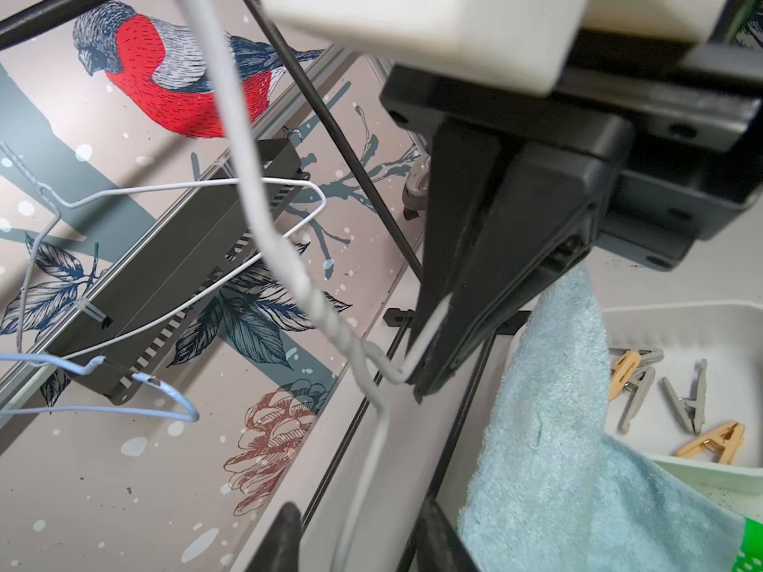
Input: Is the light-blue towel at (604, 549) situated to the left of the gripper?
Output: nope
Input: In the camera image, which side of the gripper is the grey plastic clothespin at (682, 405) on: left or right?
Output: right
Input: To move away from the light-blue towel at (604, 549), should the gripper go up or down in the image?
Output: up
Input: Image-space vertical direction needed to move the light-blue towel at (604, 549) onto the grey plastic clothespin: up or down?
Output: up
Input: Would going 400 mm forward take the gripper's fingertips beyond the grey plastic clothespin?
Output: yep
